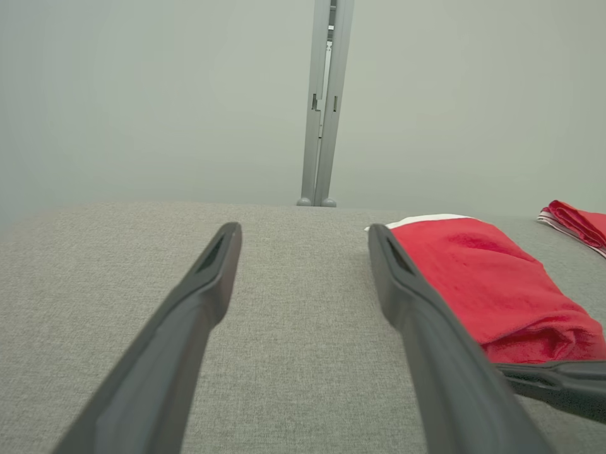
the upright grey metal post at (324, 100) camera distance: 704 mm.
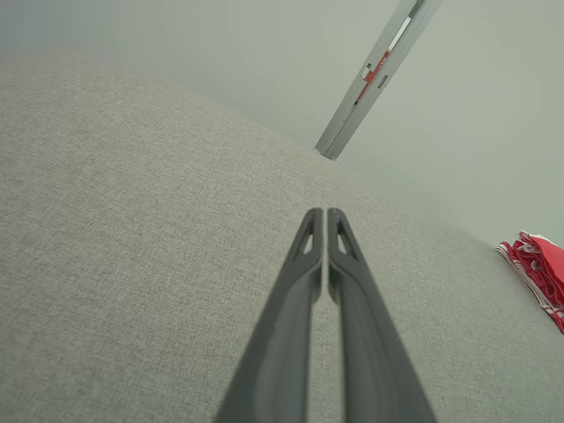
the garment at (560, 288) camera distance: 400 mm.
